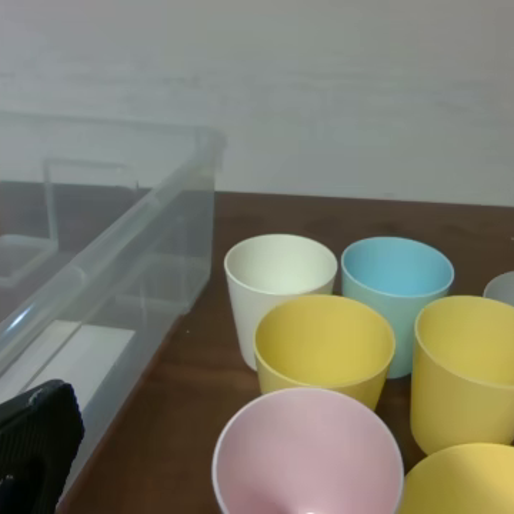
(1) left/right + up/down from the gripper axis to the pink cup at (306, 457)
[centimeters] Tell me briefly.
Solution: You'd go 0.5 centimeters right and 11.6 centimeters down.
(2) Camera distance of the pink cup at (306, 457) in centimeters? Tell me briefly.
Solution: Depth: 23.0 centimeters.
